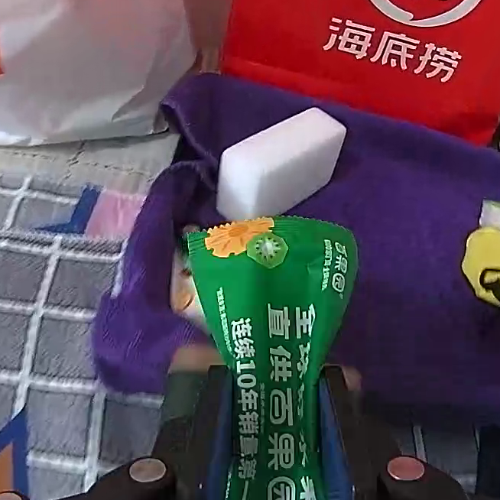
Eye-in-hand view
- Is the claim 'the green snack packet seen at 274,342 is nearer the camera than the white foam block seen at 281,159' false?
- No
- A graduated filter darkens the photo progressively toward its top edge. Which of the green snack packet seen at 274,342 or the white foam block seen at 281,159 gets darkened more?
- The white foam block
